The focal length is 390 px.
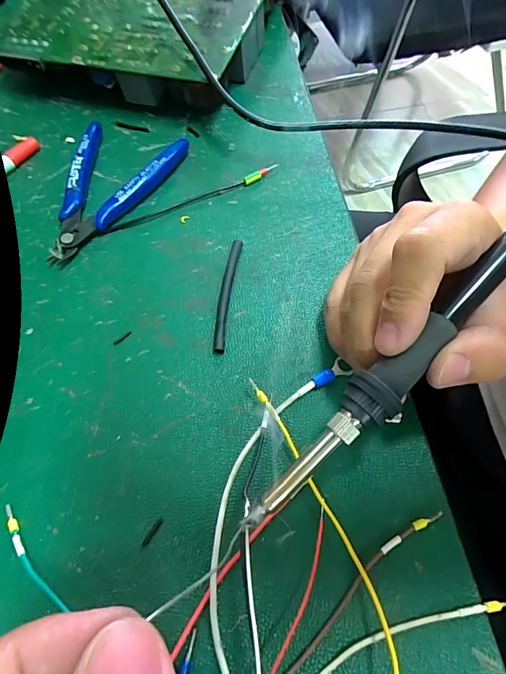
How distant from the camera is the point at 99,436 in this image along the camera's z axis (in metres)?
0.20

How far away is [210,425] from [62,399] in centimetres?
8.1

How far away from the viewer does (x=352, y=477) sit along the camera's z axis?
18.8cm

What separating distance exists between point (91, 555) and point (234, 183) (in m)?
0.23

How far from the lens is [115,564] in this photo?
173mm

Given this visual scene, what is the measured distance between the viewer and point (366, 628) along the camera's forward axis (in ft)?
0.52

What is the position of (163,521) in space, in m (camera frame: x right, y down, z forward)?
(-0.041, 0.086, 0.181)

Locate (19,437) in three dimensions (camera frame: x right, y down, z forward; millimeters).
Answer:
(-120, 52, 200)

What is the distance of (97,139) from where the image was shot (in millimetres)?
291

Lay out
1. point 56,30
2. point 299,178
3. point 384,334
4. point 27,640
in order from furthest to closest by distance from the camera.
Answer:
point 56,30 → point 299,178 → point 384,334 → point 27,640

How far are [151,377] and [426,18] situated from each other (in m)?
1.16

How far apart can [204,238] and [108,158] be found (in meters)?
0.11

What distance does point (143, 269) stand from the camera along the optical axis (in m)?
0.24

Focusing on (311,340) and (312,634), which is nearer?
(312,634)

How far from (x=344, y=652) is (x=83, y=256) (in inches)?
9.77

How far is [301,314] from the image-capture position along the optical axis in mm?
226

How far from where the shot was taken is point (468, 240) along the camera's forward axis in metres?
0.15

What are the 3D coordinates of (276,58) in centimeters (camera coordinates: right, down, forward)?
(2.0, -23.9, 33.3)

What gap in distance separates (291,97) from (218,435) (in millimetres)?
271

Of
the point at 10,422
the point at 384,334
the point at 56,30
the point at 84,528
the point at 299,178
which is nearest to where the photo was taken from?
the point at 384,334

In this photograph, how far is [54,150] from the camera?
11.73 inches

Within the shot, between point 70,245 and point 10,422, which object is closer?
point 10,422

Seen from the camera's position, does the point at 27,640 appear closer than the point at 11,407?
Yes
